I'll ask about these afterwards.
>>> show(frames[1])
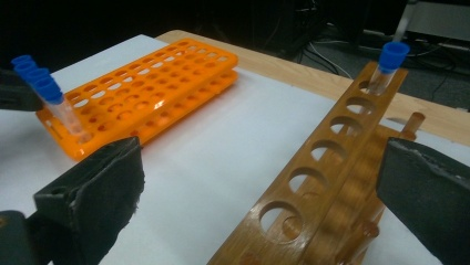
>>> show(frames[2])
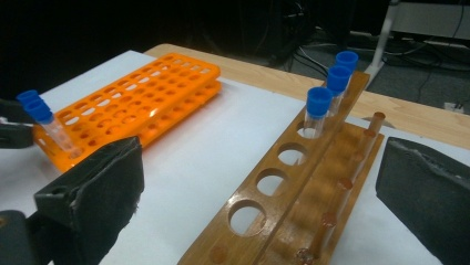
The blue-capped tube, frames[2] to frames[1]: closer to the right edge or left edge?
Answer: right edge
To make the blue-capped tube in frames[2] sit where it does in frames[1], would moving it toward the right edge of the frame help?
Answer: yes
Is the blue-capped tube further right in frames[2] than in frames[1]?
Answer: no
